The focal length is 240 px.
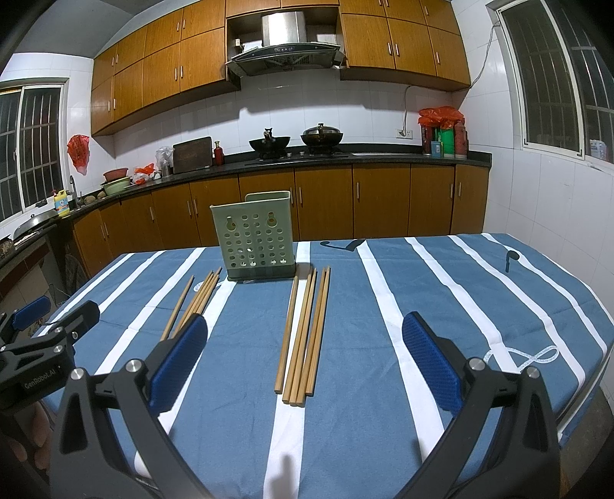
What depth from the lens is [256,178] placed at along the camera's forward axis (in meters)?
1.496

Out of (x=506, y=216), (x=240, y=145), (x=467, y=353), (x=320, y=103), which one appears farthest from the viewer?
(x=240, y=145)

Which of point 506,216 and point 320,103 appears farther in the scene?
point 320,103

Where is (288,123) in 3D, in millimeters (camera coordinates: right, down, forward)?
(-151, -1099, 1837)

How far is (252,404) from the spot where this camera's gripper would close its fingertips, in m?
0.144

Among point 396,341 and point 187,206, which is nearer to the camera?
point 396,341

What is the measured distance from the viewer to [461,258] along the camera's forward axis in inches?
17.07

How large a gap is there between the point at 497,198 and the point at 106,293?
2.230m

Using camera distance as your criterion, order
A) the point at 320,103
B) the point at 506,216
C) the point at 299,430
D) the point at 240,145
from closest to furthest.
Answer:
the point at 299,430, the point at 506,216, the point at 320,103, the point at 240,145

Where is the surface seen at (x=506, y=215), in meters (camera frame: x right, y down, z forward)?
(1.509, -0.262, 1.272)

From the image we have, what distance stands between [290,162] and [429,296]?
4.308 ft

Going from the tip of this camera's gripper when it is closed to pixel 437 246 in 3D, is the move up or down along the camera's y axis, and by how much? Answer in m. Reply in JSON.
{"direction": "up", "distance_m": 0.046}

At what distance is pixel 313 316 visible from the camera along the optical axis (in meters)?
0.319

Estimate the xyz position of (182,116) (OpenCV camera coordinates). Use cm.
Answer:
(-119.1, -129.2, 178.0)

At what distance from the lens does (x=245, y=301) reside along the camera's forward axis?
36.2cm

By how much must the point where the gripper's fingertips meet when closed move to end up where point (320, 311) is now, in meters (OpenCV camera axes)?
(0.020, 0.049, 0.195)

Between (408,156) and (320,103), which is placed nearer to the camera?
(408,156)

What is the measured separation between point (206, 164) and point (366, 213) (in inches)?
57.91

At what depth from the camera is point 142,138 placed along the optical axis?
1839 millimetres

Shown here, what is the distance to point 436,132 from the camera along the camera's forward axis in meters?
1.672

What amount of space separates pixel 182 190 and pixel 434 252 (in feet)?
5.403

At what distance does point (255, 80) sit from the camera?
1665 millimetres

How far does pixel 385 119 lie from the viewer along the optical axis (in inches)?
70.44

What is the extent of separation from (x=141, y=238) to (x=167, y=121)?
117.9 cm

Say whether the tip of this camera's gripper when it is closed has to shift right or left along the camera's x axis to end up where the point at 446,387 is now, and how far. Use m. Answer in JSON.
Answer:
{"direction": "right", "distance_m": 0.049}

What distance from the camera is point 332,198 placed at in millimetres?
1548

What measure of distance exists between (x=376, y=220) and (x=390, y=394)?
1.514 m
